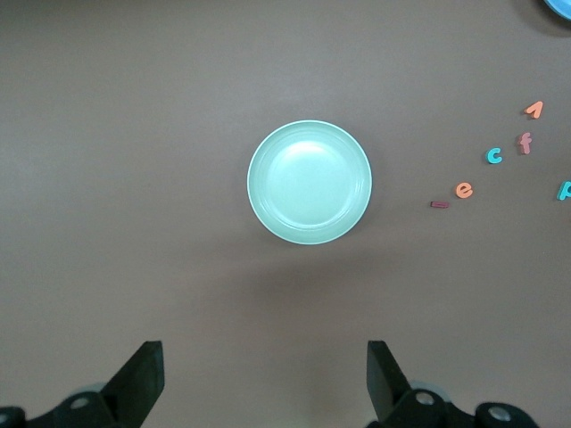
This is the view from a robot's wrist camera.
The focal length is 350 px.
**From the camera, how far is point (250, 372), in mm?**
Looks like 637mm.

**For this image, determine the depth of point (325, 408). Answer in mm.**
Looks like 646mm.

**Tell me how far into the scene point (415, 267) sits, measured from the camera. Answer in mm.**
It's about 592mm away.

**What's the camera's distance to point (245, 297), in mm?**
About 611mm from the camera.

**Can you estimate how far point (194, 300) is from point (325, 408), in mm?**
It comes to 319mm.

